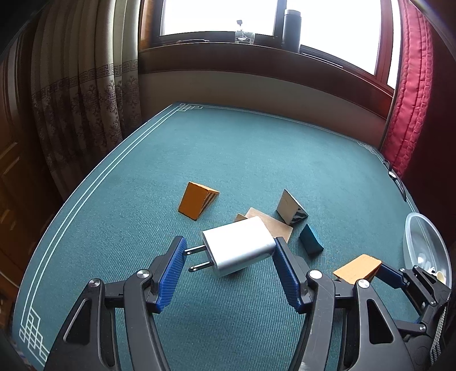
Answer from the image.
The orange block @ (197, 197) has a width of 3.3 centimetres.
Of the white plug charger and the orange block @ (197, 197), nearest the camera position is the white plug charger.
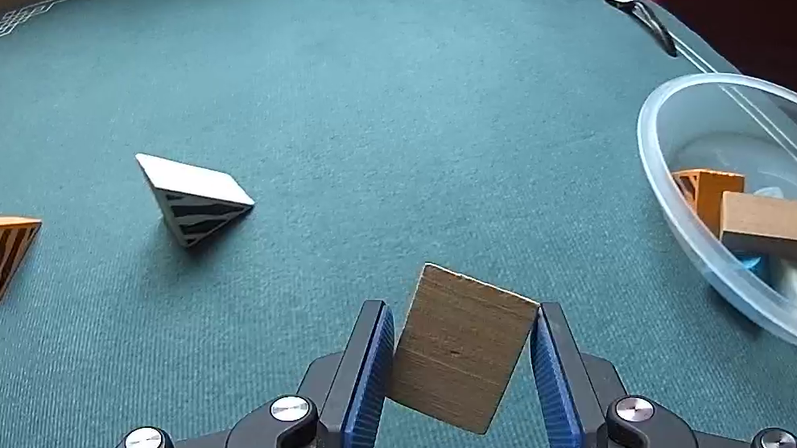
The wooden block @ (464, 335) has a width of 2.9 centimetres.
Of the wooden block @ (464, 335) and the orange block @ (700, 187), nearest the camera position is the wooden block.
